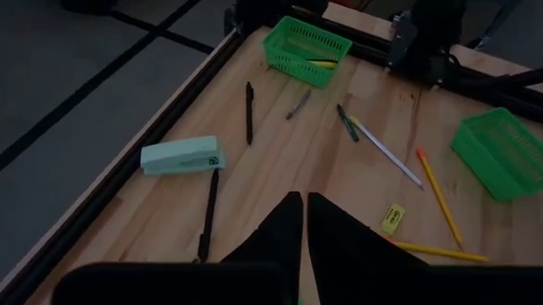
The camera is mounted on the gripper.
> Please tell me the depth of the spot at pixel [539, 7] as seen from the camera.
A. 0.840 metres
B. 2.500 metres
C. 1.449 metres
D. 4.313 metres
B
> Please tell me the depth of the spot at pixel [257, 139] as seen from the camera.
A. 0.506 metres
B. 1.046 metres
A
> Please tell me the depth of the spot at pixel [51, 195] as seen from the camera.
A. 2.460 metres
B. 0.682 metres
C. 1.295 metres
C
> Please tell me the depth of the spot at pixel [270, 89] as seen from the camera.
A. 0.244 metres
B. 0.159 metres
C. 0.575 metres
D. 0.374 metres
C
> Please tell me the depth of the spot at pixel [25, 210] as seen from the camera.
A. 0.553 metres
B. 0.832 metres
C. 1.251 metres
C
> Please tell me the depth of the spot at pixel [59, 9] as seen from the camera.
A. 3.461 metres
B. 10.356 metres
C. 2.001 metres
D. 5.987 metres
C
